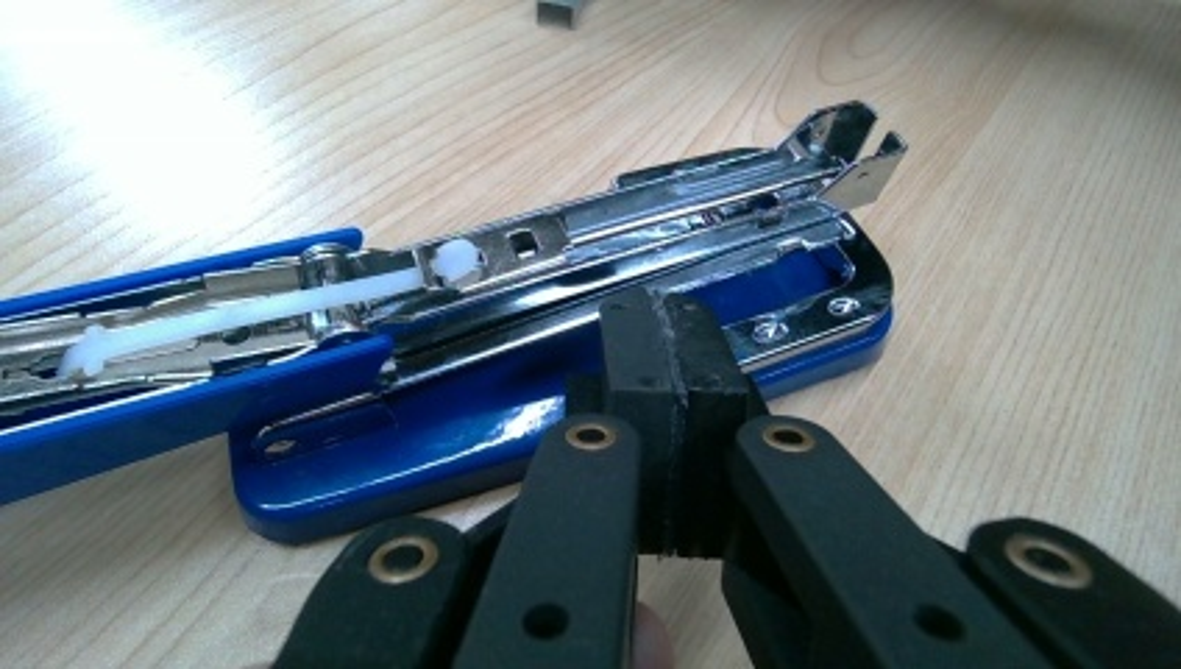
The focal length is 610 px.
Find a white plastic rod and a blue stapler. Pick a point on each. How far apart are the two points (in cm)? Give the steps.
White plastic rod: pixel (104, 344), depth ≈ 8.5 cm
Blue stapler: pixel (374, 363), depth ≈ 9.1 cm
Difference across the image ≈ 3.6 cm
Depth difference = 9.1 - 8.5 = 0.6 cm
Total distance = √(difference across the image² + depth difference²) = √(3.6² + 0.6²) = 3.6 cm
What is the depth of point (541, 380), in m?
0.110
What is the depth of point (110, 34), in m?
0.180
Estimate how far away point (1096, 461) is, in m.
0.124
